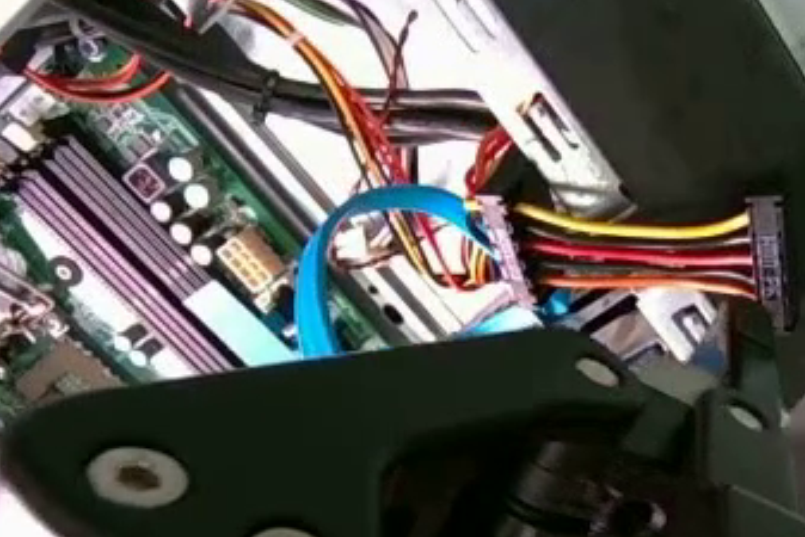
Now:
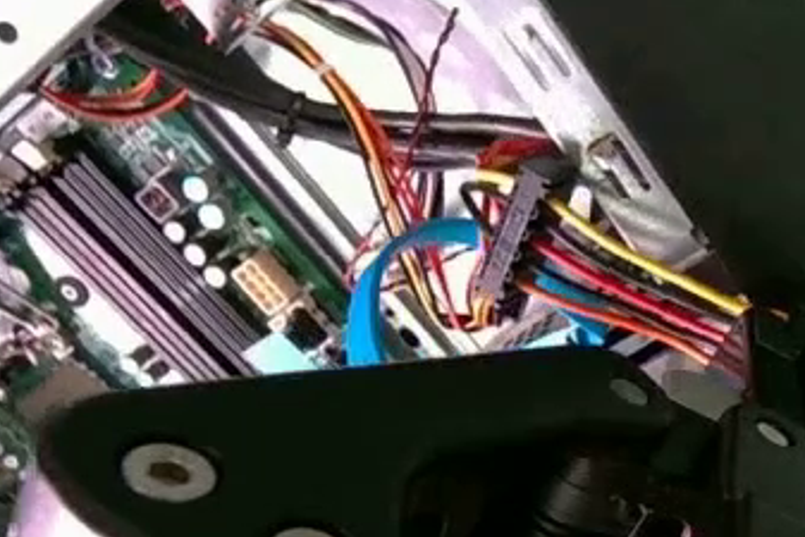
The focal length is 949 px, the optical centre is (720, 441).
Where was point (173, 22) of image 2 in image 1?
[151, 5]
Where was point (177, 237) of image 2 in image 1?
[164, 216]
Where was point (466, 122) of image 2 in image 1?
[435, 98]
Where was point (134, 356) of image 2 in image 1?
[128, 335]
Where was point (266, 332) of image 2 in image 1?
[253, 309]
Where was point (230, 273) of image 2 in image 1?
[216, 251]
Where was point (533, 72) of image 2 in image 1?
[462, 35]
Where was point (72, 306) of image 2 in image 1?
[67, 286]
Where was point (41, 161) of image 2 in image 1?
[32, 143]
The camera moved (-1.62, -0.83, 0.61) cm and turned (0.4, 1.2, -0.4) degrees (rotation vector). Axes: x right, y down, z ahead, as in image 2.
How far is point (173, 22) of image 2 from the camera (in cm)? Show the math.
Same point in image 1: (151, 5)
Lens distortion: too large to triangulate
Estimated depth ≈ 23.5 cm
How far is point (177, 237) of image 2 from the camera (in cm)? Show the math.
Same point in image 1: (164, 216)
Lens distortion: small
Without the rotation = (164, 216) rotated by (-0.4, -1.2, 0.4) degrees = (140, 216)
Parallax in x = 140 − 177 = -37 px
Pixels from centre = 140 − 720 = -580 px
Depth = (focal length × move right − pixels from centre × move ahead) / parallax = (949 × (-1.62) − (-580) × 0.61) / (-37) = (-1537.38 − (-353.8)) / (-37) = -1183.58 / (-37) = 32.0 cm
